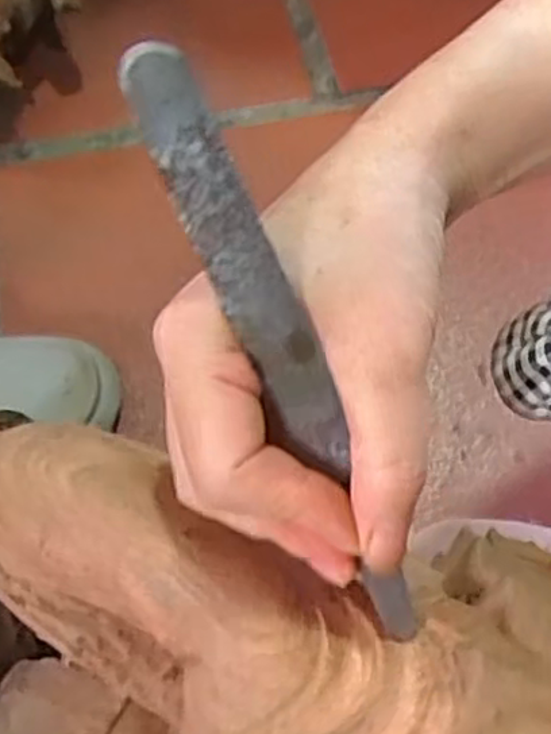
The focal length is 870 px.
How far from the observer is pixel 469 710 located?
9.26 inches

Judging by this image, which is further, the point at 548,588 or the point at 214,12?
the point at 214,12

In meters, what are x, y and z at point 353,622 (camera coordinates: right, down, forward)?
(0.023, 0.074, 0.259)

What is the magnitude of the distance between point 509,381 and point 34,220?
1.252 ft

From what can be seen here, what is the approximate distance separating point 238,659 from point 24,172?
17.52 inches

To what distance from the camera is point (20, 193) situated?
1.951ft

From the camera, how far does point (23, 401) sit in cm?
50.3

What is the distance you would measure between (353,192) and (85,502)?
11.9cm

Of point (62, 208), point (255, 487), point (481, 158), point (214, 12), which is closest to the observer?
point (255, 487)

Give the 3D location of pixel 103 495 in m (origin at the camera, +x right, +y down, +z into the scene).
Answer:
(-0.049, 0.037, 0.264)

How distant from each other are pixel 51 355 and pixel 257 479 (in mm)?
311

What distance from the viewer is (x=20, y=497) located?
26.9 centimetres

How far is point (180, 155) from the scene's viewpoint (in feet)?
0.69

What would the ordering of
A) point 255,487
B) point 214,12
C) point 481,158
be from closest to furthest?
point 255,487
point 481,158
point 214,12

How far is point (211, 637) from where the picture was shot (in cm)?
25.1

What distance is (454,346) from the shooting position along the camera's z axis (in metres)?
0.52

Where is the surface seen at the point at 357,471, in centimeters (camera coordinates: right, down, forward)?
(2.2, 2.7, 22.7)

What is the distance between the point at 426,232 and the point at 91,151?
42.2 centimetres

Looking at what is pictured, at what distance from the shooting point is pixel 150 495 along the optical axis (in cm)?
26.9

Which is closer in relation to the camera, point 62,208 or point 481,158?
point 481,158

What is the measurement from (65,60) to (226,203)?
49.3 cm

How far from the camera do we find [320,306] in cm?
22.4

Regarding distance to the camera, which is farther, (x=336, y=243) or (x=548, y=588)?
(x=548, y=588)
